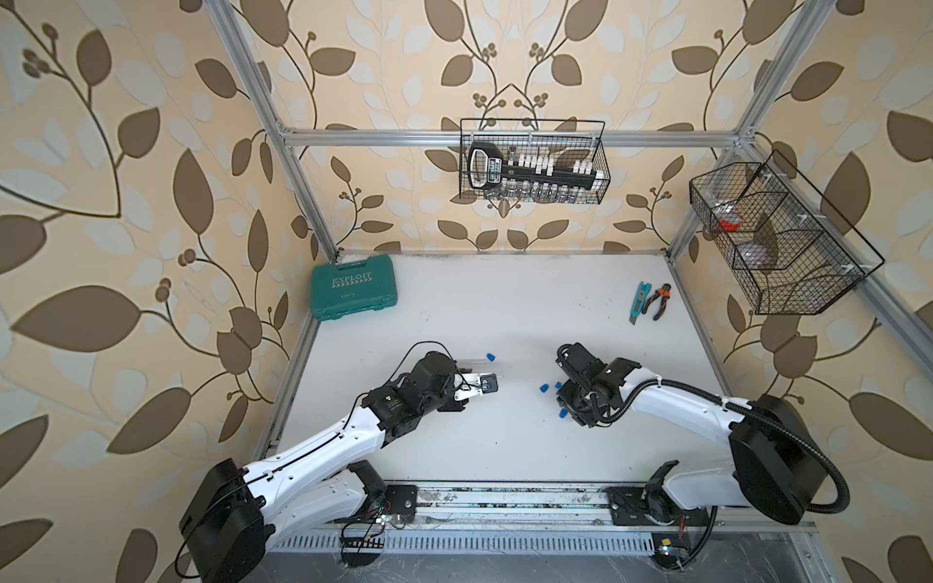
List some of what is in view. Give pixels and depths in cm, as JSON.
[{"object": "orange black pliers", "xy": [664, 294], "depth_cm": 110.5}, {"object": "aluminium front rail", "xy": [449, 505], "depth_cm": 76.6}, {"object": "red item in basket", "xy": [730, 222], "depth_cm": 82.3}, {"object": "black socket holder set", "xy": [487, 168], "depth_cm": 86.3}, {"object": "green plastic tool case", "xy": [343, 288], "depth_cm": 107.4}]
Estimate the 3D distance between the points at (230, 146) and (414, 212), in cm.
49.2
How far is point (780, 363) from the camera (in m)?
0.845
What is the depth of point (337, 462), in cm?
49.8
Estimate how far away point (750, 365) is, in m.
0.924
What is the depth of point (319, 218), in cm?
113.5
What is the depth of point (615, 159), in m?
0.991
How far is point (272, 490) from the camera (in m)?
0.432
